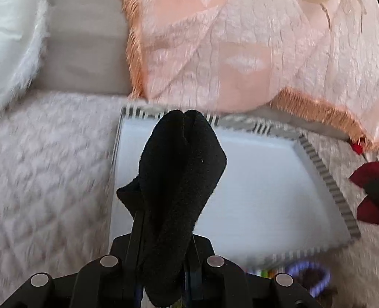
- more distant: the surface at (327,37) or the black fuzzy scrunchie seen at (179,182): surface at (327,37)
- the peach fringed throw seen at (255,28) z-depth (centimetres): 36.7
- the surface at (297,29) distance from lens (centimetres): 36.4
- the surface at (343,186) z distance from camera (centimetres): 37.2
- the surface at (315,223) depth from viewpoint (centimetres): 27.9
